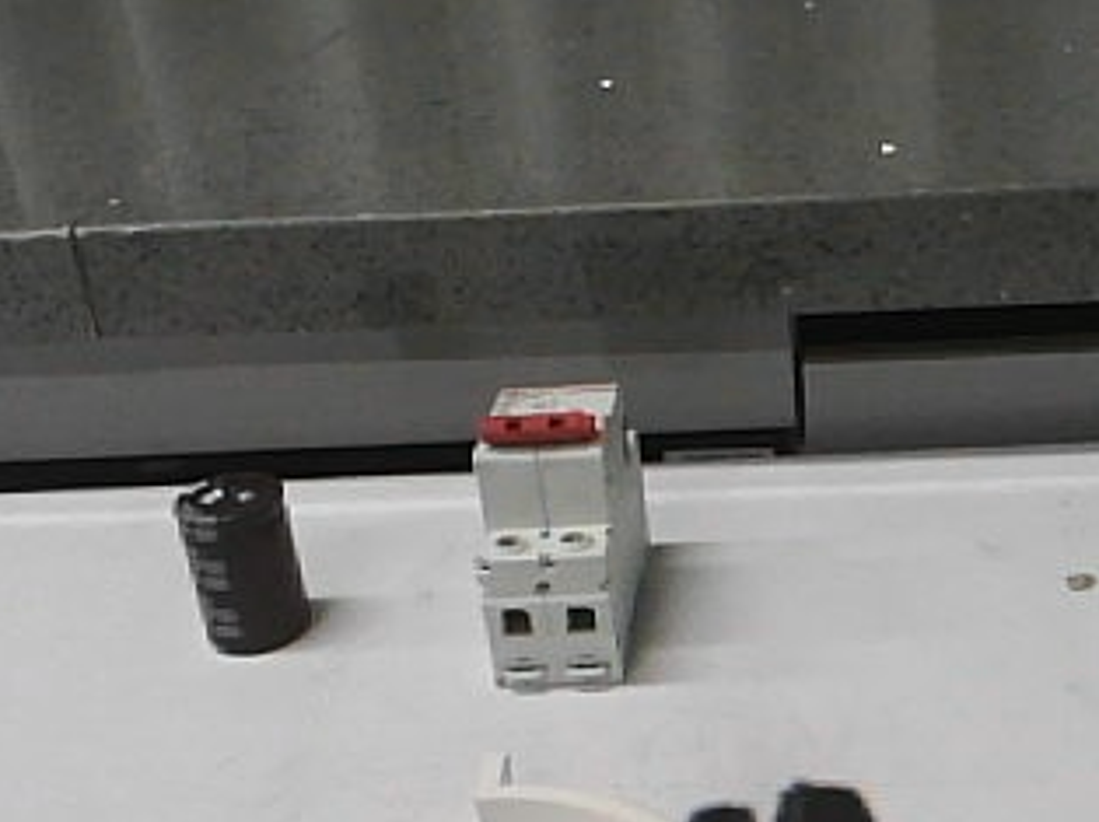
For my lab report, what is the width of the small dark cylinder?
A: 0.049 meters
B: 0.027 meters
B
